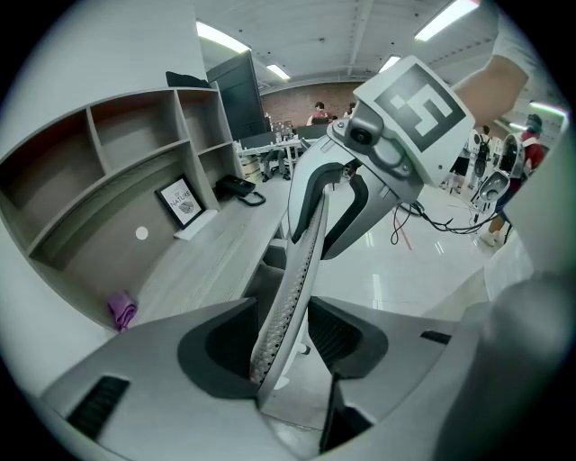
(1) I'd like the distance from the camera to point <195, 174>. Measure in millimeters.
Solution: 496
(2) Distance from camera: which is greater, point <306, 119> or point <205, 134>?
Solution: point <306, 119>
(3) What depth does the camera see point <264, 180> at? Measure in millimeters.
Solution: 3031
